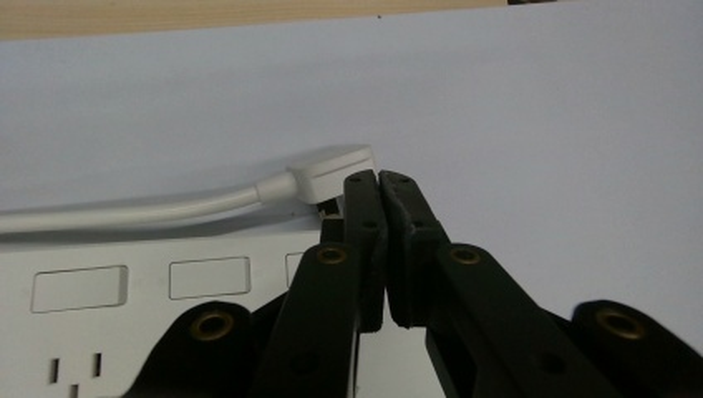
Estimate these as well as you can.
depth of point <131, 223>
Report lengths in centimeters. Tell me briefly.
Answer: The distance from the camera to point <131, 223> is 14.4 centimeters.
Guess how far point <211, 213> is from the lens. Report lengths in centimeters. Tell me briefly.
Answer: The z-distance from the camera to point <211, 213> is 15.1 centimeters.
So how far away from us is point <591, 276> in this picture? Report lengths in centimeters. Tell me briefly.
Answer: The camera sees point <591, 276> at a depth of 20.4 centimeters.
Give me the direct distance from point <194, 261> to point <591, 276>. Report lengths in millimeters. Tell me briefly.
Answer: The real-world distance between point <194, 261> and point <591, 276> is approximately 209 millimeters.
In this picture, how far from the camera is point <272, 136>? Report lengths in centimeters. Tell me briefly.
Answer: The range from the camera to point <272, 136> is 18.5 centimeters.
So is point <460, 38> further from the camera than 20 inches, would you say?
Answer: nope
